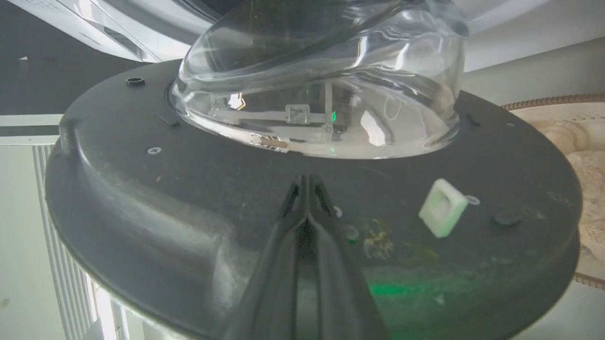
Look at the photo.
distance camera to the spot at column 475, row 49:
367 mm.
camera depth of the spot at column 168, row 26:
317 mm.
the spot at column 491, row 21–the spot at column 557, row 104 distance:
149 mm.
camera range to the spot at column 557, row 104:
299 mm.
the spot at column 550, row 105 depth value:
307 mm.
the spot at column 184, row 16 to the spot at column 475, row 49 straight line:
444 mm.
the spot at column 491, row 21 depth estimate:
283 mm.
